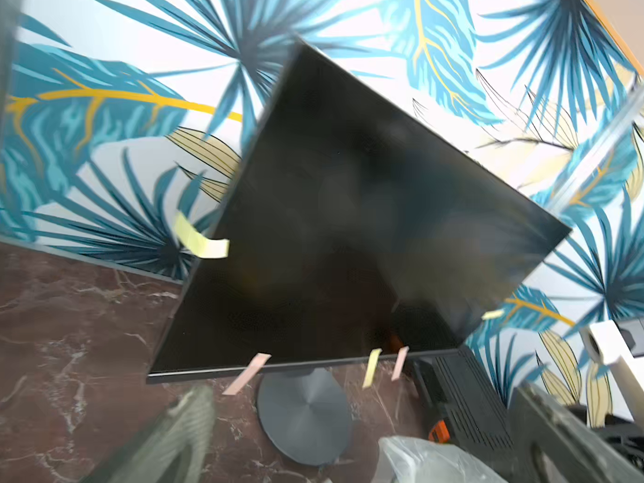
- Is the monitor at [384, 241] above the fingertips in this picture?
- yes
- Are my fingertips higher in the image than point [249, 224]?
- no
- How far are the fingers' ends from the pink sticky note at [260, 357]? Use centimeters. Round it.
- ~35 centimeters
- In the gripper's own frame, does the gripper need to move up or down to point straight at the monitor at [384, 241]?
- down
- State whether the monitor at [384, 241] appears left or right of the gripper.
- right
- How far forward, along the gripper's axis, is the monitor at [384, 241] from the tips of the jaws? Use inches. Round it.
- ~10 inches
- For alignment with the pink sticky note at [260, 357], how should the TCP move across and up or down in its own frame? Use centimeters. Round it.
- 13 centimeters left; 24 centimeters down
